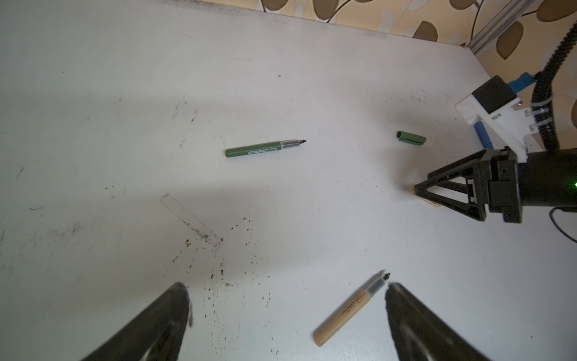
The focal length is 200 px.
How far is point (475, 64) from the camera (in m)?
0.590
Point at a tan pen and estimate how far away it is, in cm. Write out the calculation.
Pixel: (359, 300)
Edge pixels: (314, 341), (386, 273)
Size in the image = √((386 - 314)² + (341 - 273)²) = 99 px
Actual size ≈ 12.1 cm
Distance from the camera = focal length · actual size / size in the image = 200 · 12.1 / 99 = 24.4 cm
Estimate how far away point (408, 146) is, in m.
0.380
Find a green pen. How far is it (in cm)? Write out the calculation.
Pixel: (267, 147)
Edge pixels: (225, 153), (304, 142)
Size in the image = √((304 - 225)² + (153 - 142)²) = 80 px
Actual size ≈ 12.1 cm
Distance from the camera = focal length · actual size / size in the image = 200 · 12.1 / 80 = 30.2 cm
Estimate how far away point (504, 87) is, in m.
0.219
